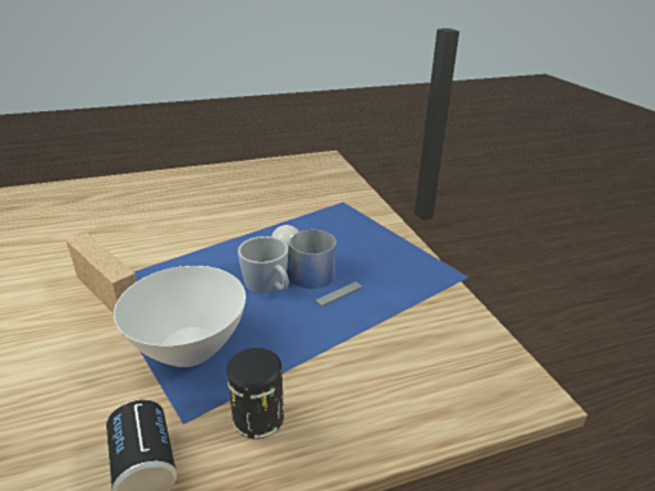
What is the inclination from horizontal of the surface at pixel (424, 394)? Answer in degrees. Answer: 0
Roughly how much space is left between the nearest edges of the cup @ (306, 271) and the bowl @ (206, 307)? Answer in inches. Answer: 5.9
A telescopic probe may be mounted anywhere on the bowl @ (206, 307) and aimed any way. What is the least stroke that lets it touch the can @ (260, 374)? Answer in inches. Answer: 2.3
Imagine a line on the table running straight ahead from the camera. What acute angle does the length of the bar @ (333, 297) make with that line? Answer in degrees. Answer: 52
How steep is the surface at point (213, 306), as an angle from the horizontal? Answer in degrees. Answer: 56
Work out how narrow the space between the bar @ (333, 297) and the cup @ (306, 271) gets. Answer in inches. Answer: 1.2
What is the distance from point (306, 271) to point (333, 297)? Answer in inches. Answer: 2.8
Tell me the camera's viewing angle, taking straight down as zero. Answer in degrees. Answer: 58
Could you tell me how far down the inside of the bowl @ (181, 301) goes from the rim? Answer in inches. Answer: 3.8
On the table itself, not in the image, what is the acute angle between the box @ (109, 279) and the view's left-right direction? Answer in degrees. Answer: 44
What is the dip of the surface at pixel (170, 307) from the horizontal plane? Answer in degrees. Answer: 56
